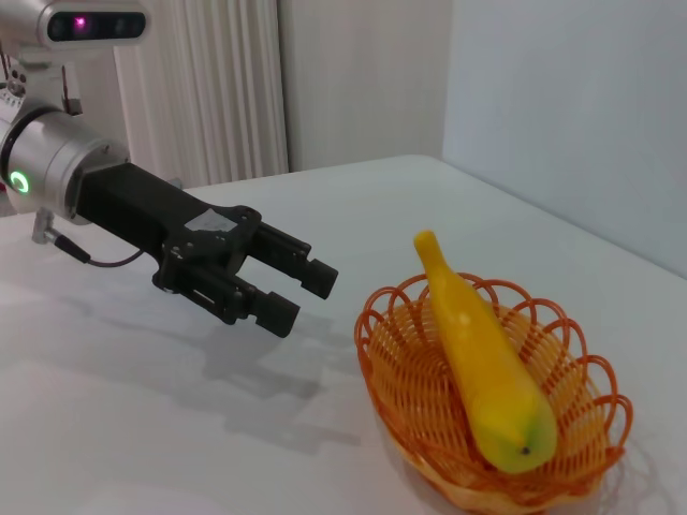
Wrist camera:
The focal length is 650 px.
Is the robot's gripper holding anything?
No, it's empty.
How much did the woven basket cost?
The photo can't tell me that.
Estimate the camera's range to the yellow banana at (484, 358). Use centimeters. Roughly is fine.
The camera is 30 centimeters from the yellow banana at (484, 358).
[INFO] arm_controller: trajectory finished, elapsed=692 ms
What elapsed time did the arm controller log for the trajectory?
The log gives an elapsed time of 692 ms.
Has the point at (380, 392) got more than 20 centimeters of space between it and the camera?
Yes.
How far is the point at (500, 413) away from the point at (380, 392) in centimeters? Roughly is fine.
About 9 centimeters.
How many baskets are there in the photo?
One basket.
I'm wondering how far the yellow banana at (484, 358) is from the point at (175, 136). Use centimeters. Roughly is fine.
Roughly 128 centimeters.
